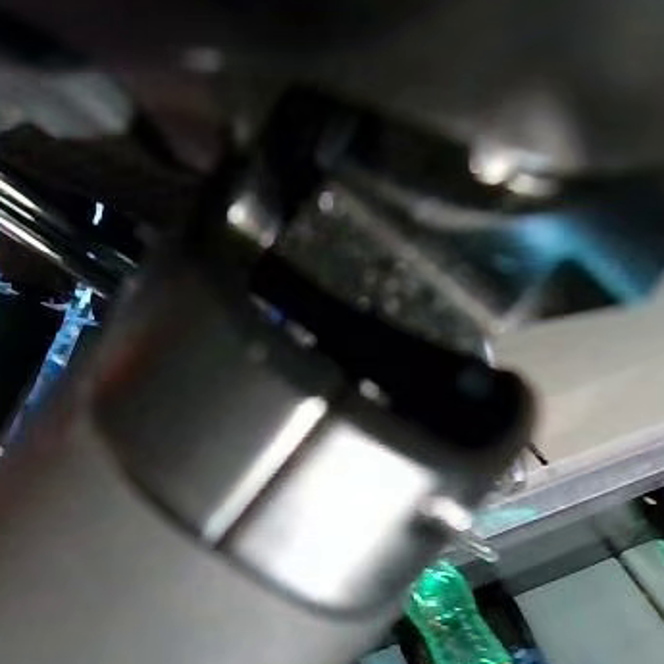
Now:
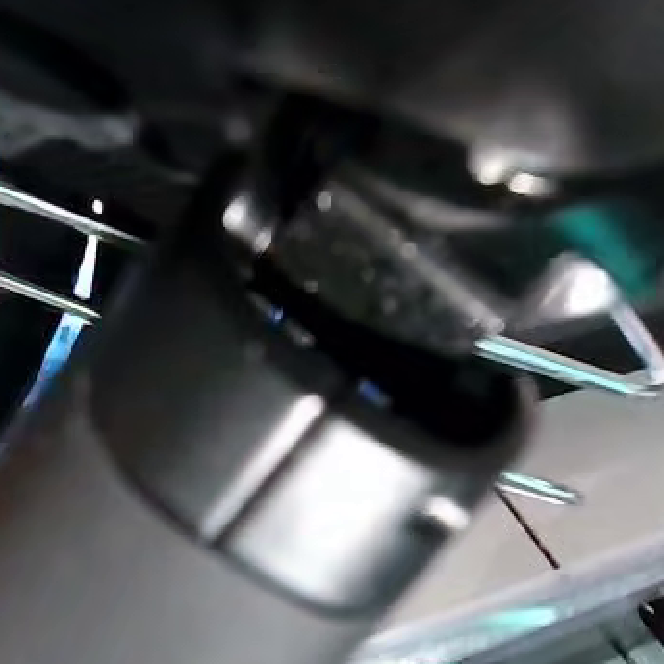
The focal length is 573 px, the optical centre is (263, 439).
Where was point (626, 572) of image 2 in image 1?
[629, 460]
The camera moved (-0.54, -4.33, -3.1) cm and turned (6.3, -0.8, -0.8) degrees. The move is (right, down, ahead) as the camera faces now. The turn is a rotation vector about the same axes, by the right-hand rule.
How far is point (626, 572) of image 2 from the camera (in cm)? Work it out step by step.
Same point in image 1: (629, 460)
Lens distortion: small
Corrected for the turn = (629, 460) rotated by (-6.3, 0.8, 0.8) degrees = (644, 529)
Disparity in y = 529 − 572 = -43 px
Pixels from centre = 529 − 439 = 90 px
Depth = (focal length × move down − pixels from centre × move ahead) / disparity = (573 × (-4.33) − 90 × (-3.1)) / (-43) = (-2481.09 − (-279)) / (-43) = -2202.09 / (-43) = 51.2 cm
